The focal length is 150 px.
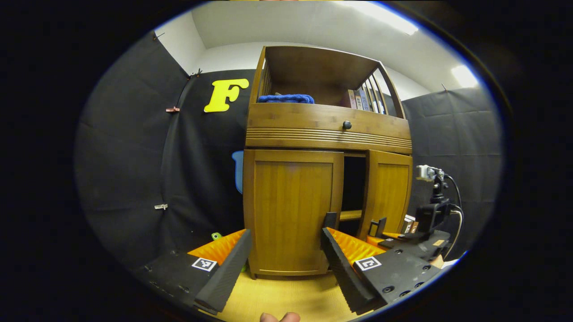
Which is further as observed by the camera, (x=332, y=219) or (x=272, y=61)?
(x=272, y=61)

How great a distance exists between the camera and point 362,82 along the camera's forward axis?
0.649 m

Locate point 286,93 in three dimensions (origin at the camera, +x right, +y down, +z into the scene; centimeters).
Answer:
(0.6, -50.1, 79.5)

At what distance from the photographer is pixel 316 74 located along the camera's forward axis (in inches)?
26.27

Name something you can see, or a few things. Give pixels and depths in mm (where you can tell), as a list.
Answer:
- pale wooden floor (277, 299)
- wooden shoe cabinet (322, 134): 382 mm
- blue folded cloth (285, 98): 437 mm

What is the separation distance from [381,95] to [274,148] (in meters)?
0.606

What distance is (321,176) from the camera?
38.3 cm

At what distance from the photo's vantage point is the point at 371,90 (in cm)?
61.6

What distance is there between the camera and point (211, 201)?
2.602ft

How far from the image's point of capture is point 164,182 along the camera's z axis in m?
0.674

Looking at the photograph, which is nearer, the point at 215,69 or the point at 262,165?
the point at 262,165

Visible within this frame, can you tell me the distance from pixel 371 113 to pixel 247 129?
393 mm

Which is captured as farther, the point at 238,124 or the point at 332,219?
the point at 238,124

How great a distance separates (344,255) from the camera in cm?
8.2

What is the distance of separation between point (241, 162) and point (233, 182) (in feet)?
0.490

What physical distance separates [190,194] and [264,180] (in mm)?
709

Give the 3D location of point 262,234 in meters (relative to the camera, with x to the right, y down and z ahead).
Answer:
(-0.072, 0.242, 0.382)

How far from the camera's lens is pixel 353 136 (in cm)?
37.7
